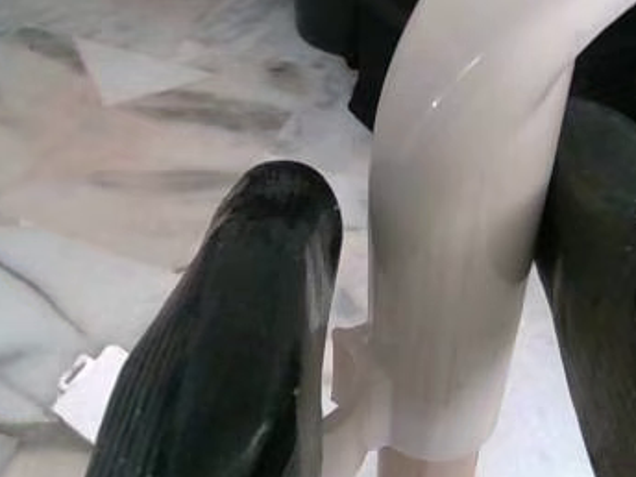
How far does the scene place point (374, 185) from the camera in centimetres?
8.7

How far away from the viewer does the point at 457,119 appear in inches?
2.87

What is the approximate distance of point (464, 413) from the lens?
113mm

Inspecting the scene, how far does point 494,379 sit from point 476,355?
0.012 meters

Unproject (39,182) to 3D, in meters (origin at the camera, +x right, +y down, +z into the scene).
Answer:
(-0.426, -0.088, 1.149)

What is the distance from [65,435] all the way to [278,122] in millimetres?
637

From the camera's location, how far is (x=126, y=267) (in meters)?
1.039

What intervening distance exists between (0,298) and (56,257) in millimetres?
91

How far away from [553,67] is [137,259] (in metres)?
1.016

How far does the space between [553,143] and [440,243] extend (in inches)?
0.65

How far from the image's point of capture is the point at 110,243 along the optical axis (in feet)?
3.502

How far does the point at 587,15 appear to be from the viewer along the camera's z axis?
0.066 m

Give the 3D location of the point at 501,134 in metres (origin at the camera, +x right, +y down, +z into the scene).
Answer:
(0.018, -0.010, 0.073)

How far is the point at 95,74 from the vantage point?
135.8 cm

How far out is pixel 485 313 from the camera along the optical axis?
0.307ft

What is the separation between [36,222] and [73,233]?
0.062 m

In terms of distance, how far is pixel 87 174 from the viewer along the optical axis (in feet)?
3.833

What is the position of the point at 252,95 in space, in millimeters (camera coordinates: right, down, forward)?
(-118, -260, 1339)
